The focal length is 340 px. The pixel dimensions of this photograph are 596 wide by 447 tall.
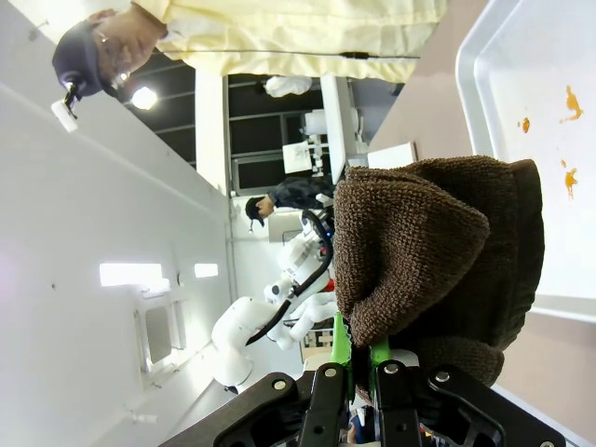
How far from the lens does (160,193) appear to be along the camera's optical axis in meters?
3.50

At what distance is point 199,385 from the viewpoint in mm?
3703

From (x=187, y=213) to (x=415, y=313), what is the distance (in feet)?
14.48

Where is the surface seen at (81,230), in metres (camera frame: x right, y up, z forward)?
(-1.453, 0.024, 2.028)

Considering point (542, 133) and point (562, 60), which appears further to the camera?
point (542, 133)

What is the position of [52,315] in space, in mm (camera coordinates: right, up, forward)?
(-1402, -474, 1597)

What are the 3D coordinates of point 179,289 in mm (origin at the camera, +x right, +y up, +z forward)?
(-1277, -619, 3644)

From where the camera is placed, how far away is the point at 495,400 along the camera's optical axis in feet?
0.25

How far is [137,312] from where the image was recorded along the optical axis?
2.65 metres

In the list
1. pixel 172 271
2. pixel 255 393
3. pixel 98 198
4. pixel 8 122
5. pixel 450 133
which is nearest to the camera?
pixel 255 393

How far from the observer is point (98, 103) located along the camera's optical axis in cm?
231.9

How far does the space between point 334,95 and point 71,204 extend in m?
1.85

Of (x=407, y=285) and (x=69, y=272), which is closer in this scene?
(x=407, y=285)

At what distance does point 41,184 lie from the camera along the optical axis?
1.63 m

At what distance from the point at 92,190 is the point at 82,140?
0.39m

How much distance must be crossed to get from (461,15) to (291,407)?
544 millimetres

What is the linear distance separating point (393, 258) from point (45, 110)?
2377 millimetres

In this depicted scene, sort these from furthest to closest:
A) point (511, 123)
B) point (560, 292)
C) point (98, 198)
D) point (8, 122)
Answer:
point (98, 198), point (8, 122), point (511, 123), point (560, 292)

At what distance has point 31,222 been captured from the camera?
1.53m

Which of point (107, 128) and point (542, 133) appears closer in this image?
point (542, 133)

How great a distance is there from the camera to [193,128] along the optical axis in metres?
6.34

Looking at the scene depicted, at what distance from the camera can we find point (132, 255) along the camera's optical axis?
8.969 feet

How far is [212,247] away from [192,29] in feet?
15.74
